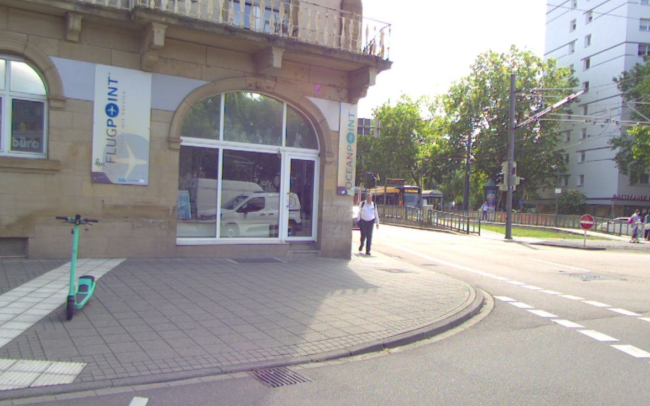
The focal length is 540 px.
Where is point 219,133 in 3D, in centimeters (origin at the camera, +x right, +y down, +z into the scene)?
(-236, -148, 1209)

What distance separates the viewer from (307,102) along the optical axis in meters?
13.0

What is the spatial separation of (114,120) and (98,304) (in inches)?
193

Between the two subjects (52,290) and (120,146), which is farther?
(120,146)

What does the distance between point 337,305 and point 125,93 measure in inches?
244

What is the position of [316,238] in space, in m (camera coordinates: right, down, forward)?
(-0.21, 0.84, 13.43)

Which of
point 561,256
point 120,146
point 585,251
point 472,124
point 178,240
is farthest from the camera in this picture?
point 472,124

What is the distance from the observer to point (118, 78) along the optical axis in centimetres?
1056

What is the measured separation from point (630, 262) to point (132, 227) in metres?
13.7

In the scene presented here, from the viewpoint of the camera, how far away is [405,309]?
302 inches

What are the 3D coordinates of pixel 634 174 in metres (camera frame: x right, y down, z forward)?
(34.90, -3.03, 63.73)

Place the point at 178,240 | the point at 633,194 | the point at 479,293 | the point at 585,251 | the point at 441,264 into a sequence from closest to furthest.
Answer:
the point at 479,293
the point at 178,240
the point at 441,264
the point at 585,251
the point at 633,194

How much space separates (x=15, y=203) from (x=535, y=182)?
3042 inches

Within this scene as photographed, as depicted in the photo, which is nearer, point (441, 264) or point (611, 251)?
point (441, 264)

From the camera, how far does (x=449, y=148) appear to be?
235 feet

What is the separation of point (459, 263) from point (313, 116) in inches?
223

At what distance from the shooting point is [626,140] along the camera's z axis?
56099mm

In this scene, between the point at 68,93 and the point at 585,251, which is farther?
the point at 585,251

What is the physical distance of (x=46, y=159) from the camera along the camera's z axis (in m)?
9.79

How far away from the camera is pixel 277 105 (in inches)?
507

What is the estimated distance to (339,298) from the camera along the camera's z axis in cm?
816

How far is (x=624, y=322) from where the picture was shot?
755cm

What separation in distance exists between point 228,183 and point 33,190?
6.40 metres
